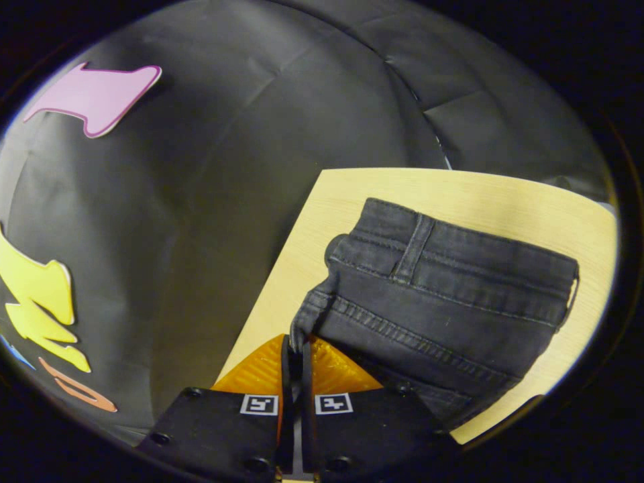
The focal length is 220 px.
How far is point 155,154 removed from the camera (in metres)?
0.201

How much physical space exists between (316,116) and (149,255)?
0.386 meters

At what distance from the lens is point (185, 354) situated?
30.3 cm

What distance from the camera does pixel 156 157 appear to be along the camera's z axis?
20.3cm

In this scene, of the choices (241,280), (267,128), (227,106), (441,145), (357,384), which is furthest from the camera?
(441,145)

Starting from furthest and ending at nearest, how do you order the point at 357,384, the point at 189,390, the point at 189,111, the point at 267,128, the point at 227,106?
1. the point at 267,128
2. the point at 227,106
3. the point at 189,111
4. the point at 357,384
5. the point at 189,390

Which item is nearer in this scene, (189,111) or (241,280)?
(189,111)

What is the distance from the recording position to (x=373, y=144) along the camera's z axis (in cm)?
41.2

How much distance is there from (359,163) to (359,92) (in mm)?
184

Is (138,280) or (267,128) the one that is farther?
(267,128)

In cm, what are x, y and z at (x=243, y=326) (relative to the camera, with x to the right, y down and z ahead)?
(-15.5, 19.7, 38.5)

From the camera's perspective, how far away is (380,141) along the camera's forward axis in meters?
0.415

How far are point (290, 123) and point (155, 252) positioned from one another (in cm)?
32.1

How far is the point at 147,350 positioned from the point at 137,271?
0.191m

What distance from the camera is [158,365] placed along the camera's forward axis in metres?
0.263

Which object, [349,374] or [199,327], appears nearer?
[349,374]

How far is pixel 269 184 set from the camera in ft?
1.094

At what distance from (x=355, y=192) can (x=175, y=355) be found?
0.470 metres

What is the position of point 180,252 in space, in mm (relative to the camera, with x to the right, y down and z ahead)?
(-204, 17, 263)

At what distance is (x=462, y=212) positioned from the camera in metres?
0.180

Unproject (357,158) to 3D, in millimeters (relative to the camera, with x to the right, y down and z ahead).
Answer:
(77, -193, 410)

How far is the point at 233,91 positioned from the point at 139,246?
1.007 feet

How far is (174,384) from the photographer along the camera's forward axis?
0.295 m
